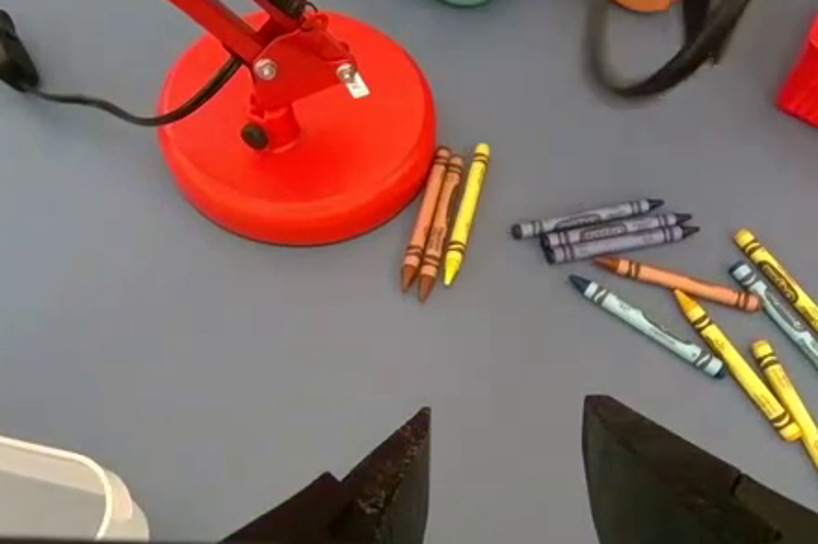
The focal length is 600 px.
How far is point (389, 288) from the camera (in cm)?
30.6
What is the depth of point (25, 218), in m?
0.30
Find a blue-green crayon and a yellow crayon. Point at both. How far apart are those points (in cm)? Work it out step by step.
Blue-green crayon: pixel (593, 292), depth ≈ 31.2 cm
Yellow crayon: pixel (755, 388), depth ≈ 29.8 cm
Gap in the image plane ≈ 9.1 cm
Depth gap = 31.2 - 29.8 = 1.4 cm
Total distance = sqrt(gap in the image plane^2 + depth gap^2) = sqrt(9.1^2 + 1.4^2) = 9.2 cm
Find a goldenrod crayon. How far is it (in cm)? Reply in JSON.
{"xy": [752, 247], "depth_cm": 33.4}
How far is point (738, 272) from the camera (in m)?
0.33
